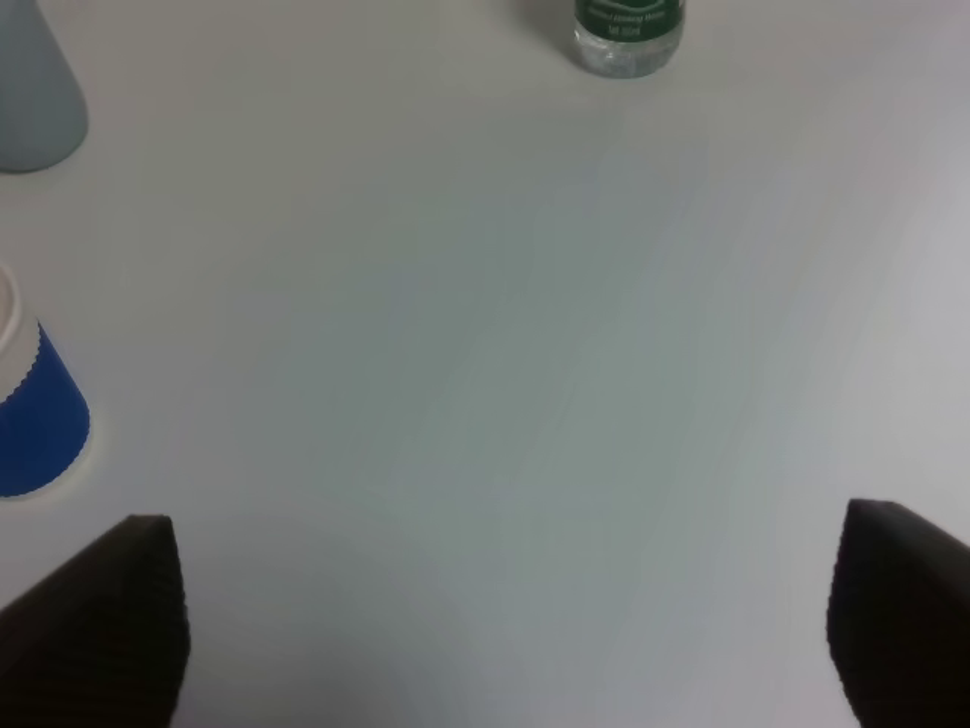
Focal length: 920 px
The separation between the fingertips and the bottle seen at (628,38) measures 0.433 meters.
